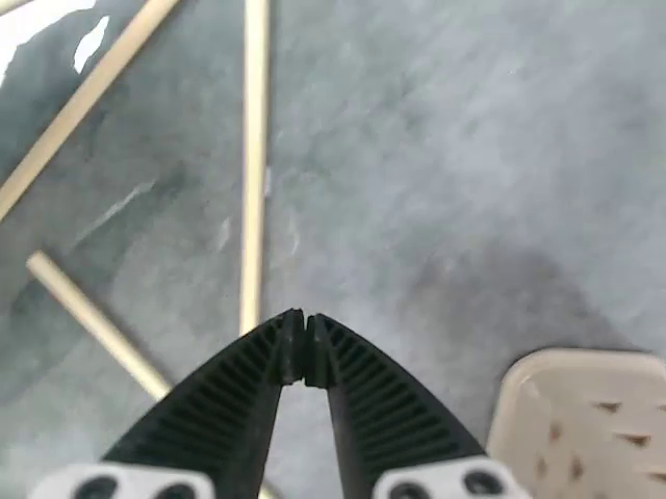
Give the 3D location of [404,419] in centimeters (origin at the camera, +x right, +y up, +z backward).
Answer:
(1.2, -3.3, -9.1)

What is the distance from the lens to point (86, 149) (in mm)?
159

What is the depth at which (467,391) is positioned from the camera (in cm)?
20.3

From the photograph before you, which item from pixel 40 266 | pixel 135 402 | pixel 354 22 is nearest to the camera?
pixel 354 22

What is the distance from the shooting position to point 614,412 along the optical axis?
0.170 meters

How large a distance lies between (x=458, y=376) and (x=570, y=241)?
0.235 ft

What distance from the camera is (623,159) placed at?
6.72 inches

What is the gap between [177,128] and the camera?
0.158 meters

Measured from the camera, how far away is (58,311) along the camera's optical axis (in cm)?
18.0

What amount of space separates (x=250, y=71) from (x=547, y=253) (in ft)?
0.419

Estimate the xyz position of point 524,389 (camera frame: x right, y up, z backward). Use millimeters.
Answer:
(75, -57, -194)

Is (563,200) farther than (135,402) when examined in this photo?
No

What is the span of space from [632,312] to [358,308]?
113 millimetres

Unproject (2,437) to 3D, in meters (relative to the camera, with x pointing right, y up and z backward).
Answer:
(-0.147, -0.081, -0.200)

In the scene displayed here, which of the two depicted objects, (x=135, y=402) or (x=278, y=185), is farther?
(x=135, y=402)

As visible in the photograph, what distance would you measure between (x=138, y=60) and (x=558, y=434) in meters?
0.192

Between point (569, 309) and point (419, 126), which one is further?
point (569, 309)

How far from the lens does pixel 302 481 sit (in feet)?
0.713

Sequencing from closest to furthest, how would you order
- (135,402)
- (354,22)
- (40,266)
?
(354,22)
(40,266)
(135,402)

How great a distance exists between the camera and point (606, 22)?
0.155 m

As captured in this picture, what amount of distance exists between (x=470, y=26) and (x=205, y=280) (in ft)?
0.421

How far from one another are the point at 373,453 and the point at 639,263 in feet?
0.506

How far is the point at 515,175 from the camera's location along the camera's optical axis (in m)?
0.170
